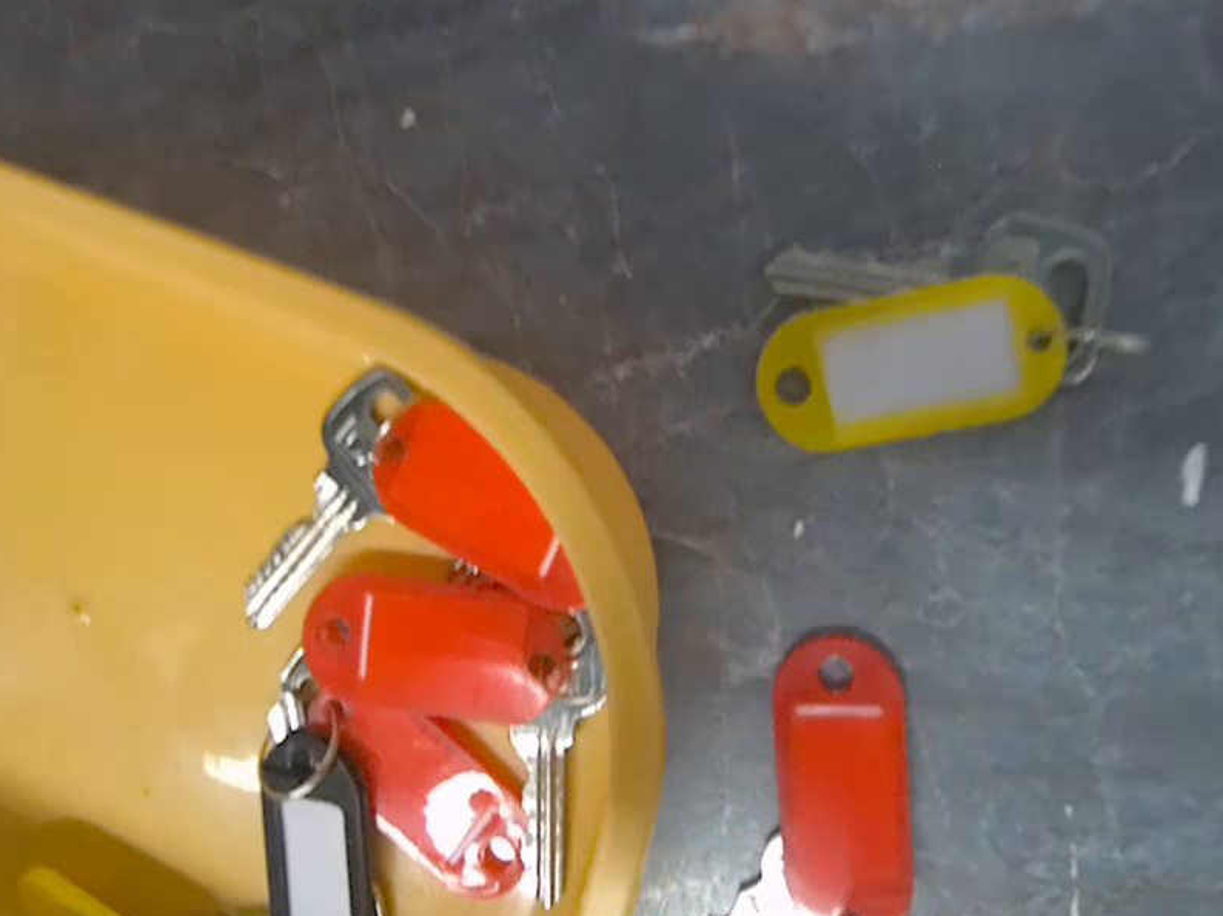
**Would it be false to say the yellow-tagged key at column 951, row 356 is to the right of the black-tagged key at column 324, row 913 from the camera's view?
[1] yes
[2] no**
[2] no

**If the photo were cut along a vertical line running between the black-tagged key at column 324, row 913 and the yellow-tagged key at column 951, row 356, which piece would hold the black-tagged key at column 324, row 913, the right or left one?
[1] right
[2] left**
[2] left

